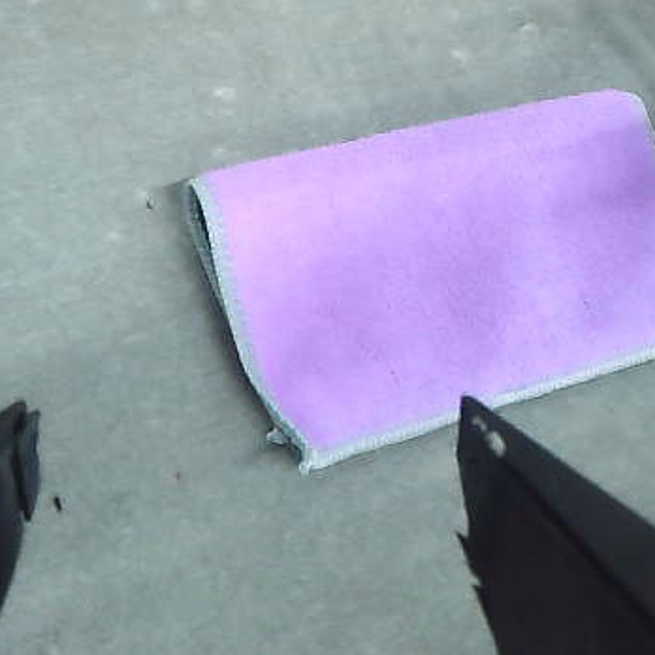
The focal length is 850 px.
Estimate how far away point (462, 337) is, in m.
0.357
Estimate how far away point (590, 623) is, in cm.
8.8
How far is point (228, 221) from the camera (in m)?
0.341
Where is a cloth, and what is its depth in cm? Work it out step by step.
Location: (512, 253)
Endpoints: (415, 128), (505, 401)
Size in the image = sqrt((505 - 415)^2 + (401 - 128)^2) = 287 px
True size ≈ 12.4 cm
Depth = focal length * true size / size in the image = 850 * 12.4 / 287 = 36.7 cm
